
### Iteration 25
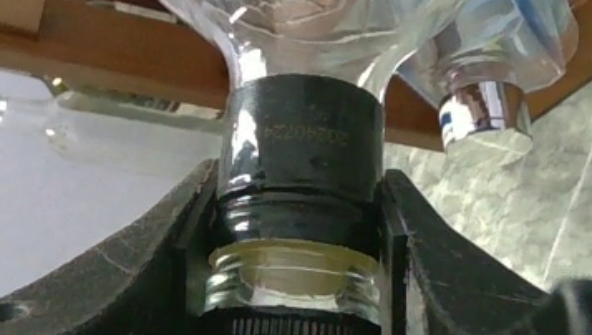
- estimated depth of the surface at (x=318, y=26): 0.13 metres

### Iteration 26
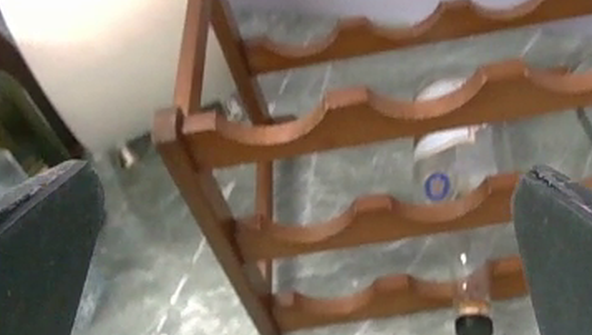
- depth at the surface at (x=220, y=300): 0.68 metres
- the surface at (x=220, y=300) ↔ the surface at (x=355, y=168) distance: 0.19 metres
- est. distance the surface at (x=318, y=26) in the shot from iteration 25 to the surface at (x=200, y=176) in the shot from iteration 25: 0.04 metres
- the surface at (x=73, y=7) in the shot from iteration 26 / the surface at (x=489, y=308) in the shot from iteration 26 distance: 0.44 metres
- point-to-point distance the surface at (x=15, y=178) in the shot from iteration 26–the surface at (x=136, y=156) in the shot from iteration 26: 0.23 metres
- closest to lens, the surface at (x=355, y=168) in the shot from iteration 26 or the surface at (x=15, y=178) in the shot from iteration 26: the surface at (x=15, y=178) in the shot from iteration 26
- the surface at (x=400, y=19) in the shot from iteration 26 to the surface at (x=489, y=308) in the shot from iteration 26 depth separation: 0.32 metres
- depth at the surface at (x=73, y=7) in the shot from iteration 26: 0.65 metres
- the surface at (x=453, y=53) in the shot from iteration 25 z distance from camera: 0.28 metres
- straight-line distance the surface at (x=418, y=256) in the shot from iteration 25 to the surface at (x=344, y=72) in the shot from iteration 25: 0.05 metres
